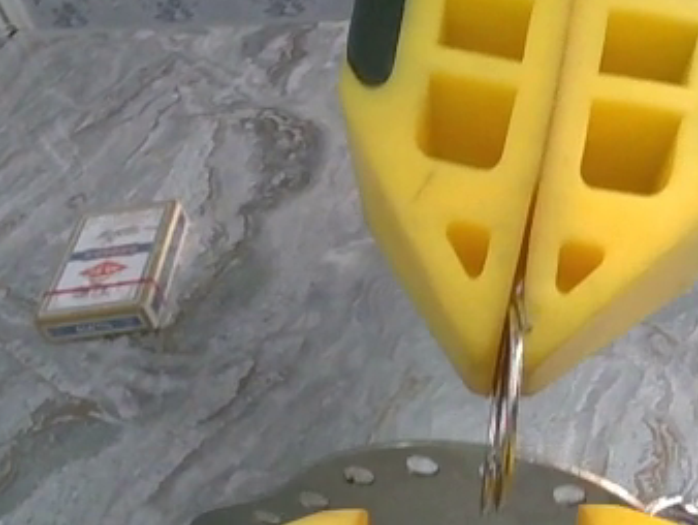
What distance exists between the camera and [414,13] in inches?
3.74

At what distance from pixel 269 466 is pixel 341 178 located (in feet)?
0.661

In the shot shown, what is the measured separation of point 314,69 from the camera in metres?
0.607

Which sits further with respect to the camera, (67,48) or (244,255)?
(67,48)

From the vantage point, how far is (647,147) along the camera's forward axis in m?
0.093

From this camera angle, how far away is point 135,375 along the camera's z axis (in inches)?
16.14

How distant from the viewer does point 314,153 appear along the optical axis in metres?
0.523

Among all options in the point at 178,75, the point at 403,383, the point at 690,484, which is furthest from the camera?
the point at 178,75

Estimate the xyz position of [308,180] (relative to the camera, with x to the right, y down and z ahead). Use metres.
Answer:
(-0.023, -0.050, 0.503)

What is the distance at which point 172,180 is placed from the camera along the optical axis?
1.749ft

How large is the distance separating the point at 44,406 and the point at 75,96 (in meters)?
0.317

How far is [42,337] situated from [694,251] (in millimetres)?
408

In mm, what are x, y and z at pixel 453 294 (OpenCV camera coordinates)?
(12, 4, 91)

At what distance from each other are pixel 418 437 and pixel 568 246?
26.6 centimetres

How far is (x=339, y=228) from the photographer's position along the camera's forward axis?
0.461 m

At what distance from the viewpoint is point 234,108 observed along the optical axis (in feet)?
1.926

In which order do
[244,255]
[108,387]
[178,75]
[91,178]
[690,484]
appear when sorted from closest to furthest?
[690,484], [108,387], [244,255], [91,178], [178,75]

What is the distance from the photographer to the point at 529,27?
9.2 centimetres

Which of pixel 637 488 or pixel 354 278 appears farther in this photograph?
pixel 354 278

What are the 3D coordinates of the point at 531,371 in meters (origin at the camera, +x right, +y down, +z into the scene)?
(0.021, 0.012, 0.091)

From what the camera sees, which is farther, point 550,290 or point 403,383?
point 403,383

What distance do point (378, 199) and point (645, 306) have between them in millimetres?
35

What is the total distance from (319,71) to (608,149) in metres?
0.527
